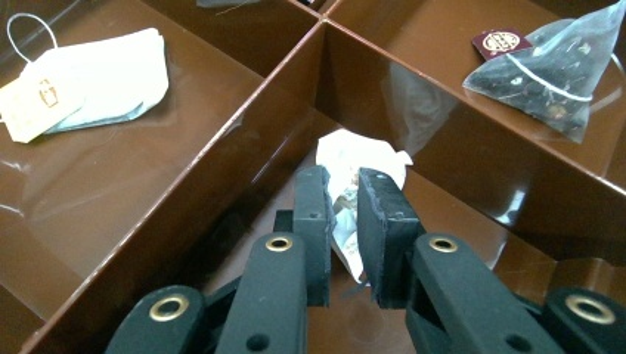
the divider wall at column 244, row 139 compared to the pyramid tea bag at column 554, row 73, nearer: the divider wall
